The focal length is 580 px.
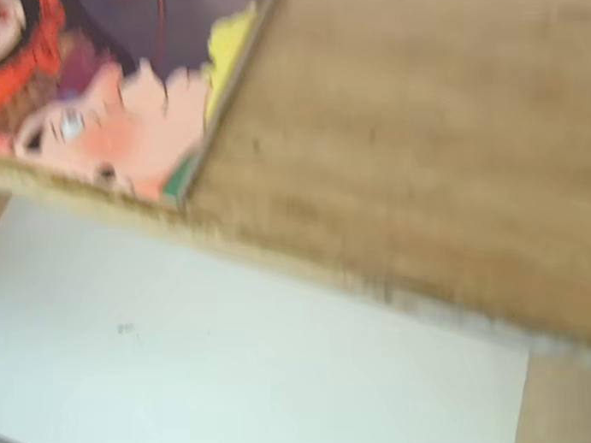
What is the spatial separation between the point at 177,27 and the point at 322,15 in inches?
1.77

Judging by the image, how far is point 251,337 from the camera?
1.177 ft

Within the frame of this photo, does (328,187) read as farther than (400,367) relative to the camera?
No

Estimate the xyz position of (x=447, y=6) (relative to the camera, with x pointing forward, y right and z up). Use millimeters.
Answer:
(177, 45, 59)

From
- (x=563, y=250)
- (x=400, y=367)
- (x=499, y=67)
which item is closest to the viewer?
(x=563, y=250)

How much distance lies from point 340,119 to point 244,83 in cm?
3.1

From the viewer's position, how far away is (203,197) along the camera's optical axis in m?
0.16

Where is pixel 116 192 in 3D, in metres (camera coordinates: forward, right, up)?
(0.162, -0.050, 0.007)

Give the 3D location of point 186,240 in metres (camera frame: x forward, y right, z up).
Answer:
(0.161, -0.031, -0.005)

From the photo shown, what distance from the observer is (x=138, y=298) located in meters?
0.38

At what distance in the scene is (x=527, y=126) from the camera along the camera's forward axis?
155mm

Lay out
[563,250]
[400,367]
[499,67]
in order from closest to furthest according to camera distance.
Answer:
[563,250] < [499,67] < [400,367]

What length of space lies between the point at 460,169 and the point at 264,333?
0.23 metres

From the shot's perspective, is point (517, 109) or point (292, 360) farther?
point (292, 360)

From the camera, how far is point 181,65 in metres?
0.17

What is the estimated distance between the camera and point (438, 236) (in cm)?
14.5

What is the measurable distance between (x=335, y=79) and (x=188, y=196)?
5.3 centimetres

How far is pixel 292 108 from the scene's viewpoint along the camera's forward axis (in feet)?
0.55

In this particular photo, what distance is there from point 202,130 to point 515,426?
254 mm

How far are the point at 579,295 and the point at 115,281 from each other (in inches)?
12.35

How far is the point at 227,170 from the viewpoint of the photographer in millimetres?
161

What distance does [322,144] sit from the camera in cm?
16.1

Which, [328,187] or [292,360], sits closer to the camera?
[328,187]
